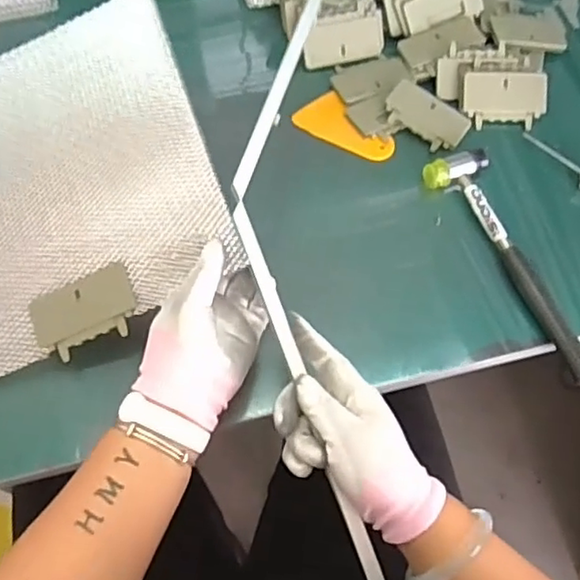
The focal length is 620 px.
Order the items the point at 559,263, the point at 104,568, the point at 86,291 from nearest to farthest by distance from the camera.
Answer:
1. the point at 104,568
2. the point at 86,291
3. the point at 559,263

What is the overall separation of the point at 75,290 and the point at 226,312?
0.405ft

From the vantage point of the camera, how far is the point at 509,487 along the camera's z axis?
47.30 inches

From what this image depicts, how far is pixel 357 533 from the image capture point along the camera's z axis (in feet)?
1.479

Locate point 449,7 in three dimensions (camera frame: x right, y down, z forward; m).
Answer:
(0.171, -0.304, 0.675)

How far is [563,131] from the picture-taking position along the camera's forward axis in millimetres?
844

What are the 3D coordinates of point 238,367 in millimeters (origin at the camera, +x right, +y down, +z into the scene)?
(-39, 59, 468)

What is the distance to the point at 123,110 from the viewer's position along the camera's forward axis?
1.823ft

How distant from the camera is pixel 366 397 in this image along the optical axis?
45.3cm

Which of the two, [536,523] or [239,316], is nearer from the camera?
[239,316]

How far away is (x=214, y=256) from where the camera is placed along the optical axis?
18.40 inches

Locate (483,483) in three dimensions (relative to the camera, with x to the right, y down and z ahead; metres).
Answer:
(0.379, 0.381, 1.213)

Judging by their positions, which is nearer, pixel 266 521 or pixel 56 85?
pixel 56 85

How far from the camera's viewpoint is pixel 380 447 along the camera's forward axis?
17.20 inches

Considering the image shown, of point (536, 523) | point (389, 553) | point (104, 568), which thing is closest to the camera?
point (104, 568)

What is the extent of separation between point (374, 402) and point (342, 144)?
11.45 inches

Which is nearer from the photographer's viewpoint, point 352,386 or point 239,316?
point 352,386

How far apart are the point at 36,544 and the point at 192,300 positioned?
0.189 meters

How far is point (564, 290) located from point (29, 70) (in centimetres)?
69.6

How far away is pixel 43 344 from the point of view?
0.492 m

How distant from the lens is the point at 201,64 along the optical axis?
2.594 feet

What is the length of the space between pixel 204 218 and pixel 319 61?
286mm

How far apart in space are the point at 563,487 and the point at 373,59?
90.0 centimetres
